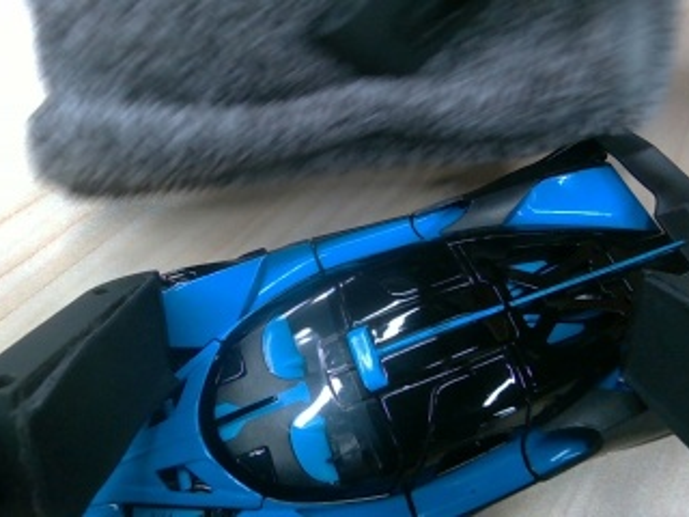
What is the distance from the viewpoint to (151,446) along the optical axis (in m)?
0.08

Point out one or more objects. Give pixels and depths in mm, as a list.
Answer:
- blurred grey mass [324, 98]: 105 mm

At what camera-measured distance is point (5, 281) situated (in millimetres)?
123

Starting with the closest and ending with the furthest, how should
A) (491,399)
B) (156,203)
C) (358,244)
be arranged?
(491,399)
(358,244)
(156,203)

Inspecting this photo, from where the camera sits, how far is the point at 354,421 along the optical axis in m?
0.09

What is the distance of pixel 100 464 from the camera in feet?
0.21

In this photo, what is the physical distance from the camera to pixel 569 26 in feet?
0.33

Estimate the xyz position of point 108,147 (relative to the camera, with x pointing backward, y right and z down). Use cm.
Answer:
(-10.3, -5.2, -2.4)

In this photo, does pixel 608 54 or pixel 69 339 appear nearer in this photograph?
pixel 69 339

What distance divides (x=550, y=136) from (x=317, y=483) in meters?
0.09

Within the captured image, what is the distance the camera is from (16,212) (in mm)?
131

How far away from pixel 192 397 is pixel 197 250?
0.05m

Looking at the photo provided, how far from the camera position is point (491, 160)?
0.12 m

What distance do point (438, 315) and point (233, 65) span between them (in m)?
0.07

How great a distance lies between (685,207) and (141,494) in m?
0.13

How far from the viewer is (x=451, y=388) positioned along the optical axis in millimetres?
84

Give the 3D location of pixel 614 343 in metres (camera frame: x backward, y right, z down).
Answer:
(-0.095, 0.055, 0.017)

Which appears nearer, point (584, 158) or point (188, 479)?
point (188, 479)
